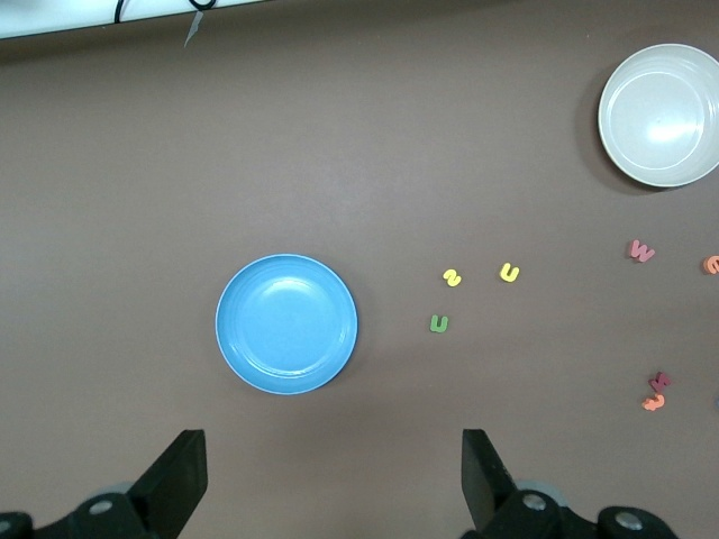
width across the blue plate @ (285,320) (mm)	197
